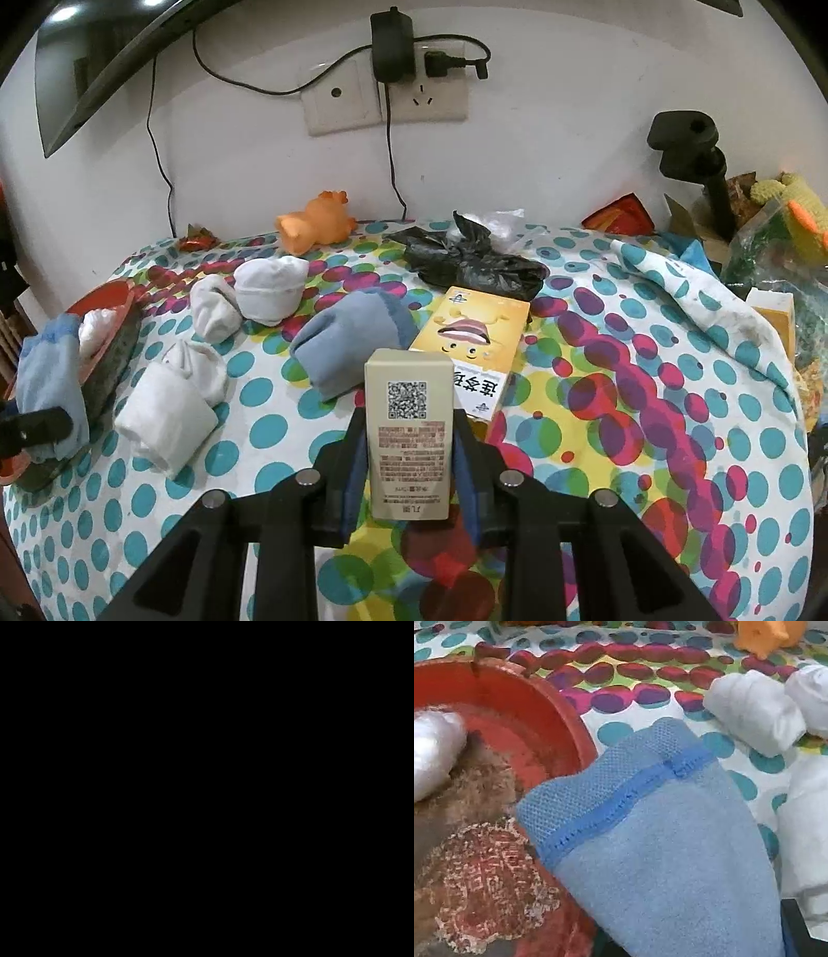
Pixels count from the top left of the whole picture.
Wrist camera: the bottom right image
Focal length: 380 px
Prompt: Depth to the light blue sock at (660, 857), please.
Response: The light blue sock at (660, 857) is at a depth of 9.1 centimeters.

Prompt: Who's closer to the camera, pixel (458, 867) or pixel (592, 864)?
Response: Comparing pixel (458, 867) and pixel (592, 864), the smaller distance from the camera belongs to pixel (592, 864).

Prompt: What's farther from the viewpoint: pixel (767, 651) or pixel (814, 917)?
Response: Between pixel (814, 917) and pixel (767, 651), the one that lies farther from the camera is pixel (767, 651).

